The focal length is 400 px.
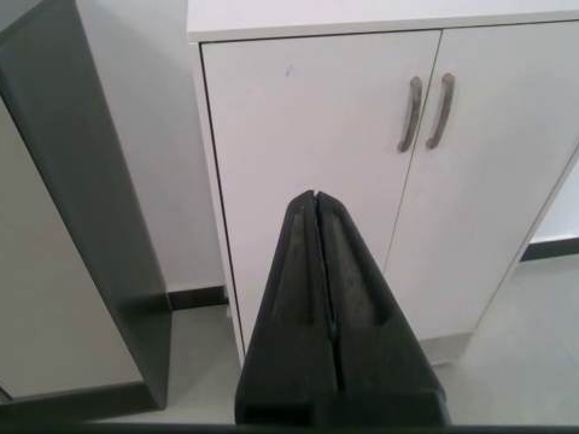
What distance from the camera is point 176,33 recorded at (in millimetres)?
566

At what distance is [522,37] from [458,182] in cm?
17.4

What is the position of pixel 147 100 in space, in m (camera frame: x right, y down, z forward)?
(-0.225, -0.184, 0.621)

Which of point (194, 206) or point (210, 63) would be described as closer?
point (210, 63)

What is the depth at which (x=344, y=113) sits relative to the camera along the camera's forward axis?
0.416m

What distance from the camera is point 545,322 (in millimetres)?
915

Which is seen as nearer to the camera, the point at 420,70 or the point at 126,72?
the point at 420,70

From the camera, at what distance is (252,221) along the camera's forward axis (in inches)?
19.05

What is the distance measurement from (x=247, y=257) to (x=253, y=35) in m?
0.278

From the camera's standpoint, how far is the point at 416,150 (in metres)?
0.461

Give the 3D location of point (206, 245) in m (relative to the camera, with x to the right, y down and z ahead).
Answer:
(-0.176, 0.061, 0.837)

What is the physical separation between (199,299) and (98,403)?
0.980ft

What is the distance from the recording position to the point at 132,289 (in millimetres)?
646

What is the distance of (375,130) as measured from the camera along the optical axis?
17.14 inches

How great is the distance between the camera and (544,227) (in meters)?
0.988

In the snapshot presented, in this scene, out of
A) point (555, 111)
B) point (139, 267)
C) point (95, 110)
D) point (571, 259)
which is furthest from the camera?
point (571, 259)

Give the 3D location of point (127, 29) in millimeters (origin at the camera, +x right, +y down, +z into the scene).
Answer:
(-229, -265, 552)

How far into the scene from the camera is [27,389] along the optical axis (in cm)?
64.0

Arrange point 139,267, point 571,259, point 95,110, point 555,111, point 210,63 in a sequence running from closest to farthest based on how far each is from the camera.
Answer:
point 210,63, point 555,111, point 95,110, point 139,267, point 571,259

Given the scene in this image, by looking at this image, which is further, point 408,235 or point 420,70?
point 408,235

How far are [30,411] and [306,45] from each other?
809mm

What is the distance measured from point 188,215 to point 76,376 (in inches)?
13.33

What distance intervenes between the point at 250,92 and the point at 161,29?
0.893ft
